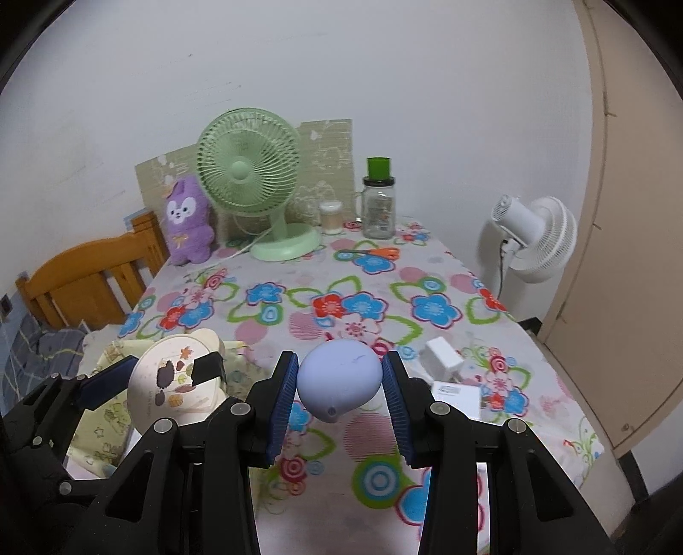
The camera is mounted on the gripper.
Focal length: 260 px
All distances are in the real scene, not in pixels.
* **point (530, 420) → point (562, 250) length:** 0.548 meters.
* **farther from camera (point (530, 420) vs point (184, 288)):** Point (184, 288).
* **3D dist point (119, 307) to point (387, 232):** 0.922 meters.
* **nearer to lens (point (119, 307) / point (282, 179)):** Point (282, 179).
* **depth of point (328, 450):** 0.227 meters.
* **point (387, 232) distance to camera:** 0.583 meters.
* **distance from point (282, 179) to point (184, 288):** 0.303 meters.
